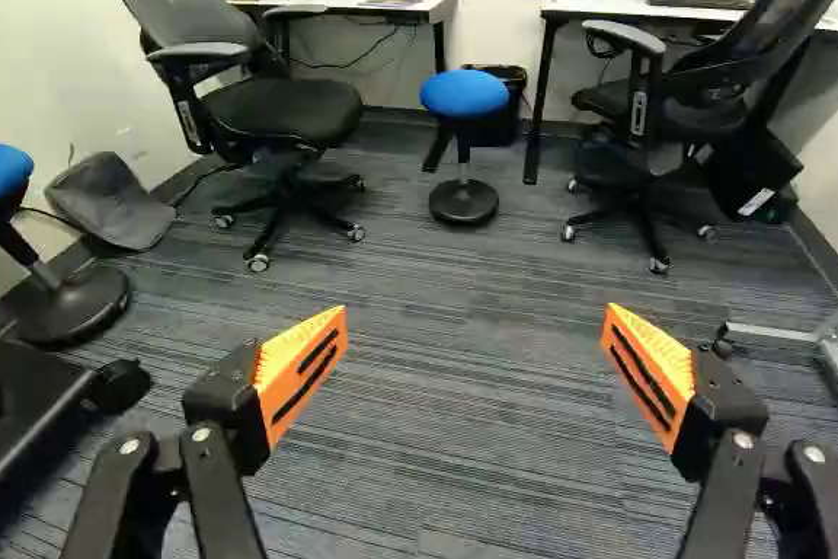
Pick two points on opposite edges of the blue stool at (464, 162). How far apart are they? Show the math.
Real size ≈ 59.8 cm
Edges: (464, 70), (464, 224)
Apparent size = 224 − 70 = 154 px
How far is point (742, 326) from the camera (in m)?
1.039
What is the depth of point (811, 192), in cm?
145.7
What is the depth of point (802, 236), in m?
1.460
